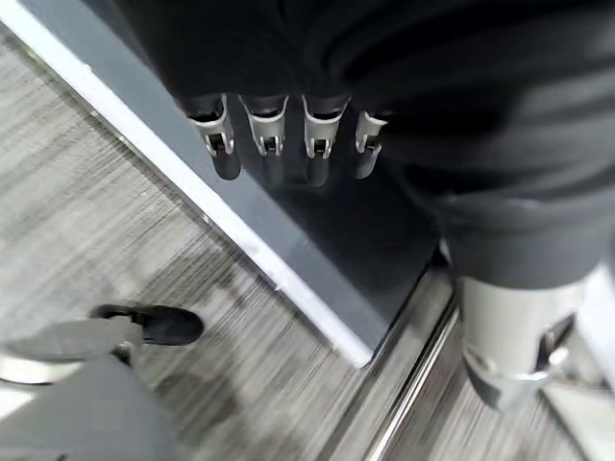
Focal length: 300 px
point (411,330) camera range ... 0.793 metres
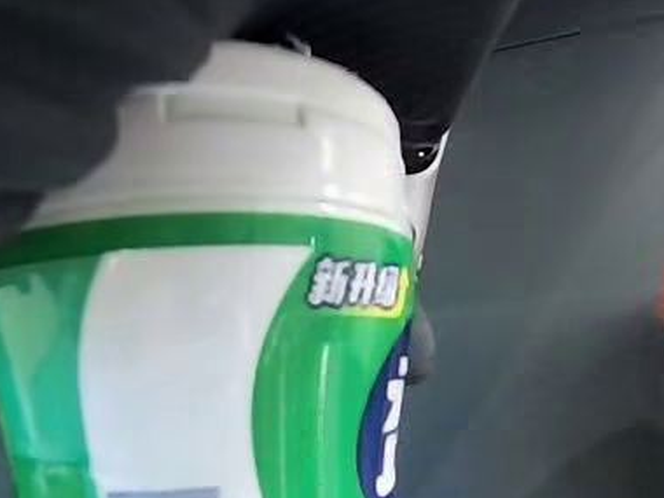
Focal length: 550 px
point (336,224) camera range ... 0.076 metres
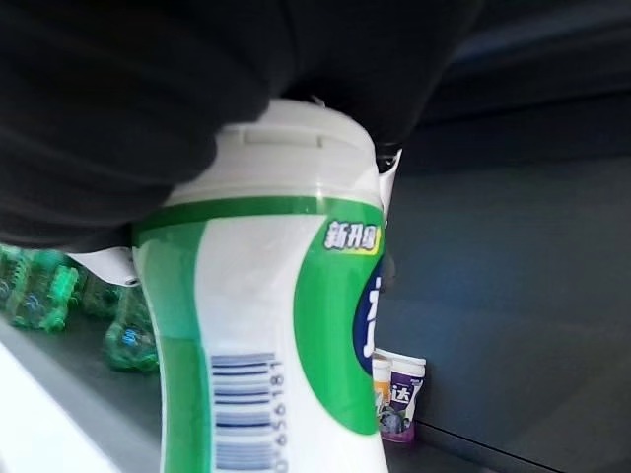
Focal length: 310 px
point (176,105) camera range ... 0.059 metres
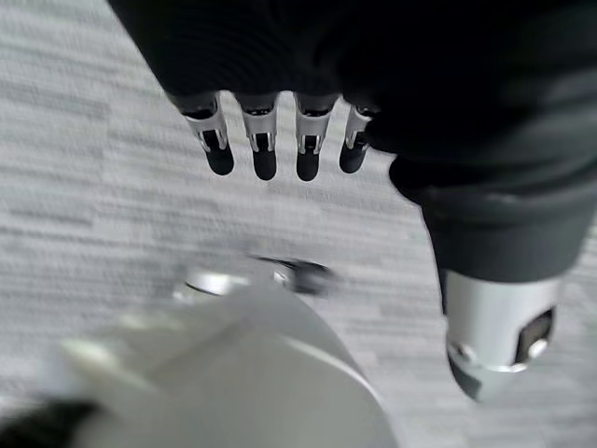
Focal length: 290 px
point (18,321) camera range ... 0.524 metres
